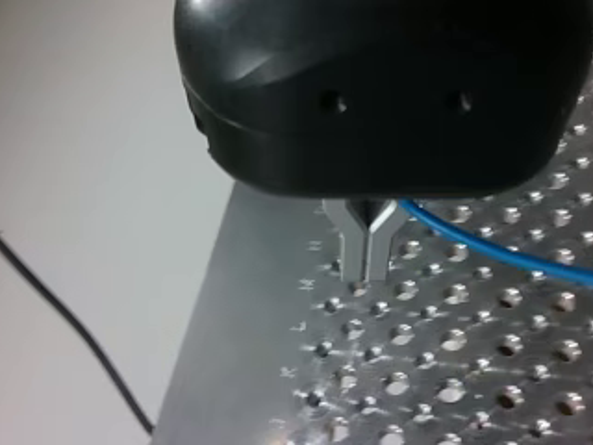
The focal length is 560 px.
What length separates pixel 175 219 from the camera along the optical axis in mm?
291

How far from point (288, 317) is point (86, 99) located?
0.222m

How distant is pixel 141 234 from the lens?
0.952 feet

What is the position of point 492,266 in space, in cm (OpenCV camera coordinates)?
(8.1, 1.8, 22.8)

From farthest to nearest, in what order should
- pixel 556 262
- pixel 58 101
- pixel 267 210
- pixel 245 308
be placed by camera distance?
1. pixel 58 101
2. pixel 267 210
3. pixel 245 308
4. pixel 556 262

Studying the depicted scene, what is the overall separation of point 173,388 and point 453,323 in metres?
0.116

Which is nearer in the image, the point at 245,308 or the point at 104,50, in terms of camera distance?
the point at 245,308

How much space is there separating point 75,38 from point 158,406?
294 mm

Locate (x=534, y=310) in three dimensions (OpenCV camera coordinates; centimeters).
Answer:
(9.2, 3.4, 21.3)

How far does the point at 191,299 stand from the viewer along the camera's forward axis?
26.0cm

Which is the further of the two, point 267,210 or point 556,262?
point 267,210

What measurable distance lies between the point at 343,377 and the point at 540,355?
0.074 meters

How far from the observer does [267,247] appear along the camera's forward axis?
26.0 centimetres

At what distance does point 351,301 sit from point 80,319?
129 millimetres

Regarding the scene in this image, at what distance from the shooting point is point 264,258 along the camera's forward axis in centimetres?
25.7

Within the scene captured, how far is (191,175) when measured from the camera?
1.006 feet

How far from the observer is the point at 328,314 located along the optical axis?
233 millimetres

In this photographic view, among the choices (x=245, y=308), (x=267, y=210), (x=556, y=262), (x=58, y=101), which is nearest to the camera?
(x=556, y=262)

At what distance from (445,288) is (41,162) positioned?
0.249 metres

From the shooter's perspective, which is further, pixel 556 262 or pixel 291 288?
pixel 291 288

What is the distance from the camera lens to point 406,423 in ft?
0.660

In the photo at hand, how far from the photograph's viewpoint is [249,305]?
24.5cm

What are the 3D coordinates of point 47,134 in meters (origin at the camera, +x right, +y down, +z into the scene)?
(-0.153, -0.054, 0.358)
